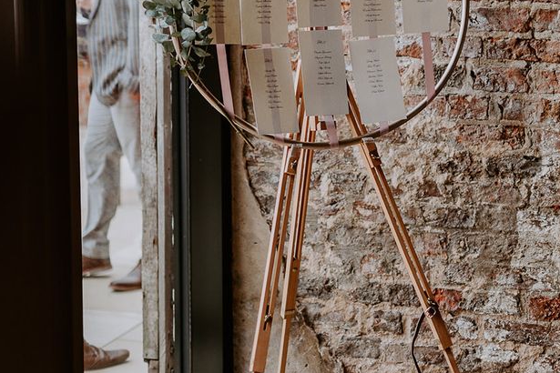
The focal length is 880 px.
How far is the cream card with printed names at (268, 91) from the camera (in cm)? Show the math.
Edge pixels: (266, 47), (279, 135)
Real size ≈ 20.7 cm
Apparent size = sqrt((279 - 266)^2 + (135 - 47)^2) = 89 px
Distance = focal length * real size / apparent size = 880 * 20.7 / 89 = 204.7 cm
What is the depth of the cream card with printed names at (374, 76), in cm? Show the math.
Edge pixels: (370, 38), (384, 125)
Real size ≈ 21.3 cm
Apparent size = sqrt((384 - 370)^2 + (125 - 38)^2) = 88 px
Distance = focal length * real size / apparent size = 880 * 21.3 / 88 = 213.0 cm
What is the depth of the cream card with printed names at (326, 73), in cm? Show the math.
Edge pixels: (320, 30), (328, 117)
Real size ≈ 20.4 cm
Apparent size = sqrt((328 - 320)^2 + (117 - 30)^2) = 87 px
Distance = focal length * real size / apparent size = 880 * 20.4 / 87 = 206.3 cm
